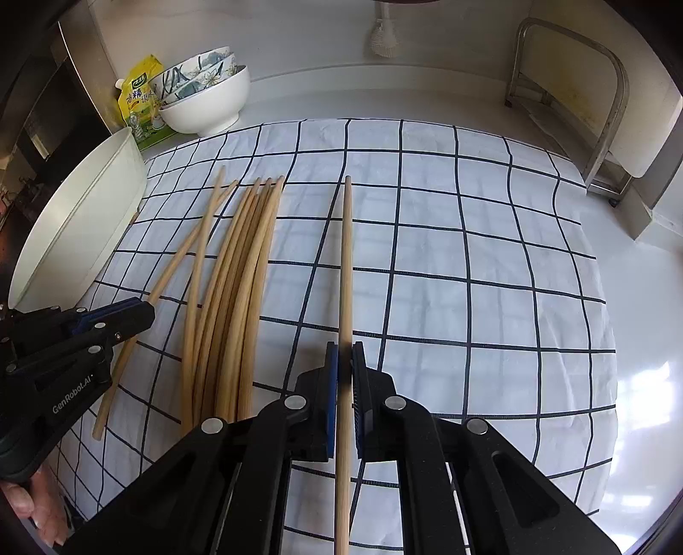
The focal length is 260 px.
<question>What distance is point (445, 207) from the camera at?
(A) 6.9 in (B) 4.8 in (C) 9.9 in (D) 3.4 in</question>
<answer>(A) 6.9 in</answer>
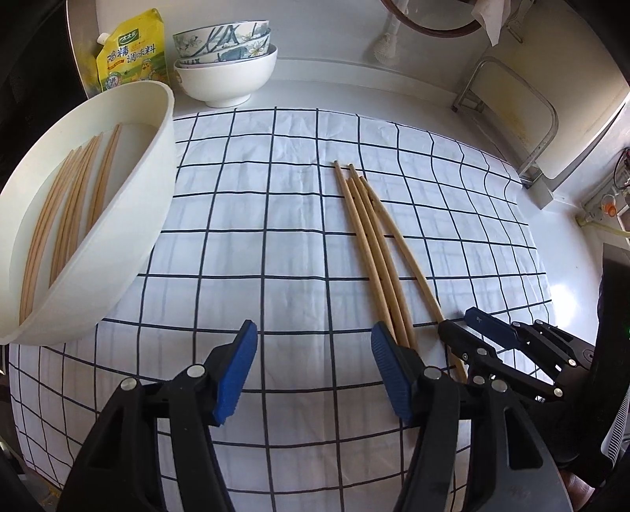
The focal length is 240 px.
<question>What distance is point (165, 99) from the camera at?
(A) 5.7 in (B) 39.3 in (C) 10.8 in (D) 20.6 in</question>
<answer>(A) 5.7 in</answer>
